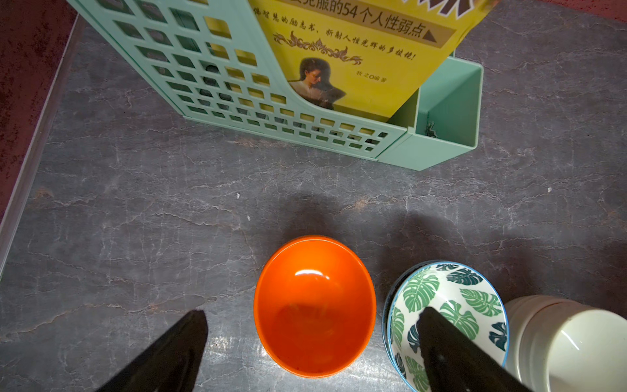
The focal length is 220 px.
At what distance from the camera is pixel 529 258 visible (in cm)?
29.5

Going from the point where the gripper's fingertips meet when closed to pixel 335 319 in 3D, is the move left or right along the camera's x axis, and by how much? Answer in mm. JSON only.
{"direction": "right", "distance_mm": 25}

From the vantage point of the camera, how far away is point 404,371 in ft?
0.68

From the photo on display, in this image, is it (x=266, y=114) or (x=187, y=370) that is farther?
(x=266, y=114)

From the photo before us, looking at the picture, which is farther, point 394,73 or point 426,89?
point 426,89

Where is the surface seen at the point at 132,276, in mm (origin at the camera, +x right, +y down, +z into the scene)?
(-207, 89, 254)

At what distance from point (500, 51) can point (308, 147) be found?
0.32 meters

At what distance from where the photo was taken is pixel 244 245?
26.8 cm

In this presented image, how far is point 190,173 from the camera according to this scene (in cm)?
27.2

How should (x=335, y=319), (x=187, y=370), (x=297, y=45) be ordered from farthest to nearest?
(x=335, y=319), (x=297, y=45), (x=187, y=370)

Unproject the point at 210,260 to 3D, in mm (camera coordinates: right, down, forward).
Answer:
(-120, 74, 262)

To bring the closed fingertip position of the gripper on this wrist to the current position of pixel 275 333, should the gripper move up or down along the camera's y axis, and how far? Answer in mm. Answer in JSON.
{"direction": "down", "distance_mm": 71}

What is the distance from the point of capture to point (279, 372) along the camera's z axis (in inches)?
10.04

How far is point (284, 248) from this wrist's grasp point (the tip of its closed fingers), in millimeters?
115

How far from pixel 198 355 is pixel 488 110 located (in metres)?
0.41

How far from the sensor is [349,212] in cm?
28.3

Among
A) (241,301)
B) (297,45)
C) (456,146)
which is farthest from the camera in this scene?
(241,301)

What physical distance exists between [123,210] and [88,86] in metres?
0.15

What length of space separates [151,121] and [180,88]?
0.310ft

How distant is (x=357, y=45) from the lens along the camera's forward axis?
147 millimetres

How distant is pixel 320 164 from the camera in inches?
11.28

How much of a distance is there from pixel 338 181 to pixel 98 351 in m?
0.33

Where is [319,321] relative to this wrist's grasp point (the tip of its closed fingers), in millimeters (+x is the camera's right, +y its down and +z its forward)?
(9, 76, 139)

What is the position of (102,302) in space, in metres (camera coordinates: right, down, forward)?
(-0.236, 0.114, 0.248)

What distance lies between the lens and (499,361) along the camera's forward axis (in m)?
0.21

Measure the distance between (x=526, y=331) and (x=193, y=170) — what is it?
395mm

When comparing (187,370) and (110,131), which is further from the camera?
(110,131)
